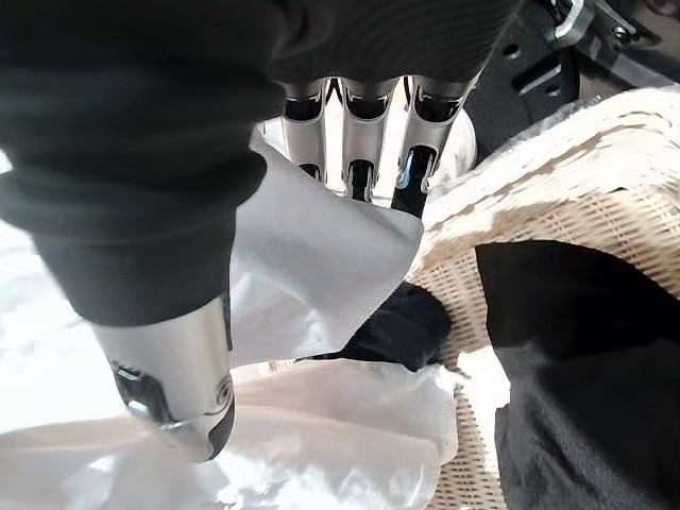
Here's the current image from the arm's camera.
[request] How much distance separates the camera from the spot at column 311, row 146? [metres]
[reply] 0.130m
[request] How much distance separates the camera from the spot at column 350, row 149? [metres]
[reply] 0.141m
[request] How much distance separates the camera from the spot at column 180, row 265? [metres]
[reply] 0.064m
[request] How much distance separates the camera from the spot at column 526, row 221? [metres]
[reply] 0.280m
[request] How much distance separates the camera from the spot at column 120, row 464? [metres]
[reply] 0.163m
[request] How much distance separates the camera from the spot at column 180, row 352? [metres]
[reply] 0.075m
